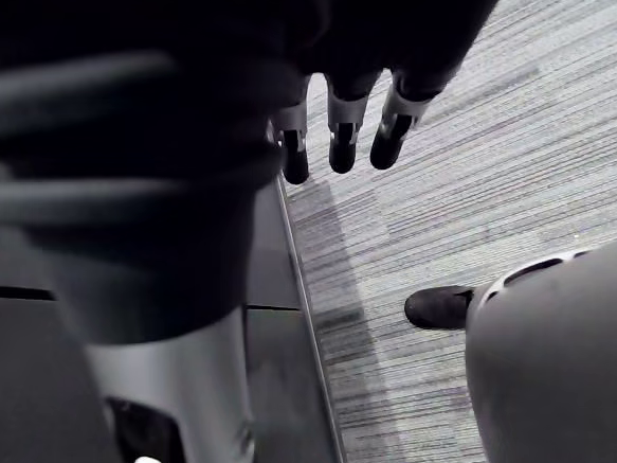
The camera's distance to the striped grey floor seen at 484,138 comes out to 0.612 meters.
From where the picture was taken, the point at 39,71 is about 0.041 meters away.
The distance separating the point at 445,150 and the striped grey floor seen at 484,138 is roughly 0.068 meters.
